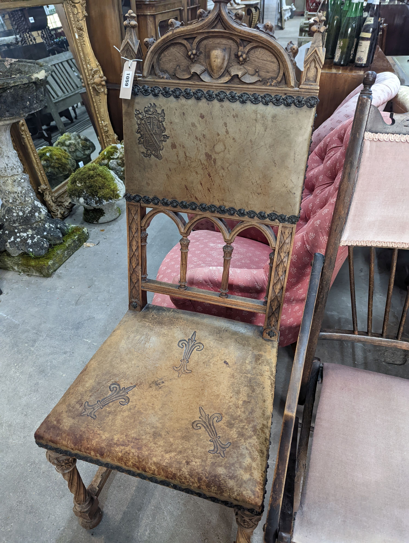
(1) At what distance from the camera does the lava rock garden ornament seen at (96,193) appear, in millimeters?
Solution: 2345
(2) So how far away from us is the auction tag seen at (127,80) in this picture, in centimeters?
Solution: 102.9
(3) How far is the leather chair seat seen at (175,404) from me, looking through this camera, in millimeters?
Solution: 1017
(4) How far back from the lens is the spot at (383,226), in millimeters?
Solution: 996
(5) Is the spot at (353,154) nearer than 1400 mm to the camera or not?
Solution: yep
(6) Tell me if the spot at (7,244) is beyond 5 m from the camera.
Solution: nope
